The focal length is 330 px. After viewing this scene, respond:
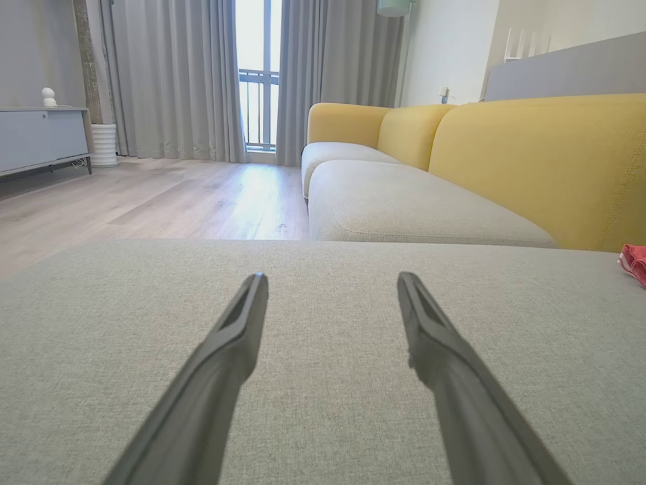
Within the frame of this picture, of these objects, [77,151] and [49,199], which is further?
[77,151]

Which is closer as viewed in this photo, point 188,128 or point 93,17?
point 93,17

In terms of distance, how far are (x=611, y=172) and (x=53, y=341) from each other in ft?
3.169

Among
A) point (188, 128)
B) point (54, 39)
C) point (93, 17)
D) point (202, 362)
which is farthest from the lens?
point (188, 128)

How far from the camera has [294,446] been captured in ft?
0.619

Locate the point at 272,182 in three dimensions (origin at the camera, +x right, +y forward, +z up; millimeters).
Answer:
(-419, 2785, 504)

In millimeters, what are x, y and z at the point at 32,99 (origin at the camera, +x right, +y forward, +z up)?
(-2092, 2350, 1033)

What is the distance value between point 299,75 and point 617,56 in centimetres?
298.2

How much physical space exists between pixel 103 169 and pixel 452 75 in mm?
2856

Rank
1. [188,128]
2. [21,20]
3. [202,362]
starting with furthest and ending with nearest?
[188,128], [21,20], [202,362]

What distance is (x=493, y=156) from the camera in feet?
3.686

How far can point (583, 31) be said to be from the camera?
1.445m

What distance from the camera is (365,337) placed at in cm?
27.5

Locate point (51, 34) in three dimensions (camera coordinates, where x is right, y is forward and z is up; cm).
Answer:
(-209.0, 250.8, 160.2)

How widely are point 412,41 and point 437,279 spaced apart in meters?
3.397

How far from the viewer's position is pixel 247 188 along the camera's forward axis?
2517 mm

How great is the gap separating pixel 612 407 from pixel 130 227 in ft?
5.766

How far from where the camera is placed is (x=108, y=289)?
1.092 ft

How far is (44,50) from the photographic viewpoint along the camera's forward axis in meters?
2.450

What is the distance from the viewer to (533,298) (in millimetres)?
348

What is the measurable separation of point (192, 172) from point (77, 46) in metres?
1.414

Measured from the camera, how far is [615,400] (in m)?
0.227

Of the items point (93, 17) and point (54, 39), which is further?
point (93, 17)
